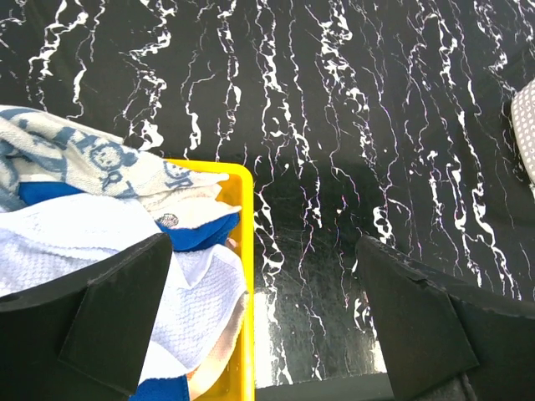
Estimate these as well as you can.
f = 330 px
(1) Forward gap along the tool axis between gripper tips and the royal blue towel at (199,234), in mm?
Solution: about 100 millimeters
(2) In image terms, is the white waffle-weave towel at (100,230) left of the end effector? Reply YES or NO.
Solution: YES
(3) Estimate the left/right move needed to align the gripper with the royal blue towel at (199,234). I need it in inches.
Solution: 2.6 inches left
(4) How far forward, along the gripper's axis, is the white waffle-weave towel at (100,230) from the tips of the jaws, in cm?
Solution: about 7.8 centimeters
